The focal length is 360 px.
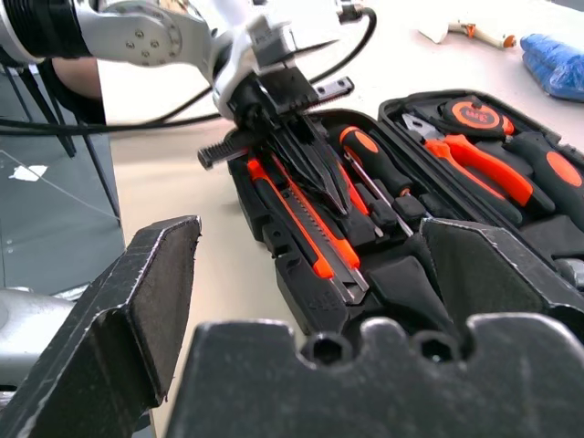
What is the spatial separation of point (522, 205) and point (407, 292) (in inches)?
5.26

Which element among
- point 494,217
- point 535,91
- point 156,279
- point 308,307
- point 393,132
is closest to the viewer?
point 156,279

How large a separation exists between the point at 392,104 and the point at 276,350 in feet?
1.143

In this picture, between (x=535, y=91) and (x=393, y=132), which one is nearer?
(x=393, y=132)

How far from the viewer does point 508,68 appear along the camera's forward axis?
0.517 m

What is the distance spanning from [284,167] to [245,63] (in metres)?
0.076

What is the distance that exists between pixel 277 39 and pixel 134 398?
208mm

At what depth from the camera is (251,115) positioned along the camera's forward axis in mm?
261

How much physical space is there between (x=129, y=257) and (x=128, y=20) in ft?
0.841

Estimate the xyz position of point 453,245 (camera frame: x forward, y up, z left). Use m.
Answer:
(0.085, -0.007, -0.039)

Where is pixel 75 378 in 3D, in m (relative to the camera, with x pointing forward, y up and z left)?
(0.053, -0.024, 0.031)

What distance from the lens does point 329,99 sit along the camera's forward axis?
26.8 centimetres

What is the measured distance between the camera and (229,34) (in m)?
0.255

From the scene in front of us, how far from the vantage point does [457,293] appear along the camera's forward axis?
0.085m

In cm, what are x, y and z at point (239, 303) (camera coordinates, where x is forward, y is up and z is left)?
(22.0, -5.2, 2.9)

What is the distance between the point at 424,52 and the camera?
536 mm

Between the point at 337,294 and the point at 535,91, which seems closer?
the point at 337,294

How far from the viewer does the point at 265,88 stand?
248 millimetres

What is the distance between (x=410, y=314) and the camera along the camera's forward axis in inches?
7.75

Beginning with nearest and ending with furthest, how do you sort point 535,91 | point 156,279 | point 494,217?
point 156,279 < point 494,217 < point 535,91

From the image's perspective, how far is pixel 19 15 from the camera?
0.249m

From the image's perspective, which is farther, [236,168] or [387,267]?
[236,168]

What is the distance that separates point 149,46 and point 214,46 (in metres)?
0.051
